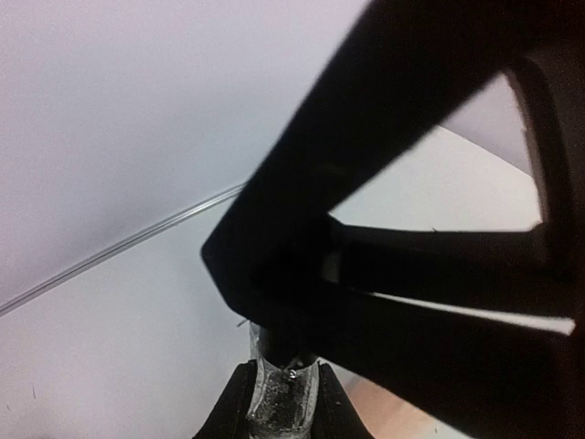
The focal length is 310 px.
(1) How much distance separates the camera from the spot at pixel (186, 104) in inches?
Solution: about 18.5in
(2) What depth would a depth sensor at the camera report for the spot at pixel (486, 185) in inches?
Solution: about 19.8in
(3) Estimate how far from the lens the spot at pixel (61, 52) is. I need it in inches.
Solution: about 12.5in
